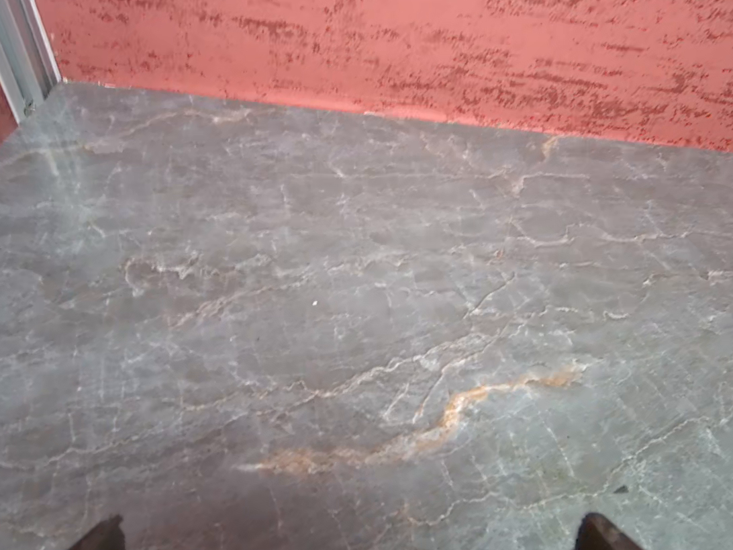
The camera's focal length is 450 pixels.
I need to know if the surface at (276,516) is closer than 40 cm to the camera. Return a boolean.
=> true
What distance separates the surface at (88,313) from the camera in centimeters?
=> 23.0 cm
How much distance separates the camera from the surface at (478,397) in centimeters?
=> 22.5 cm
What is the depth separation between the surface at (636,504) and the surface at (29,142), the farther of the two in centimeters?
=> 12.5 cm
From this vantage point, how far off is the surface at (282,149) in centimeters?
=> 35.5 cm
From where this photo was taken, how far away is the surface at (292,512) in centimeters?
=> 17.9 cm
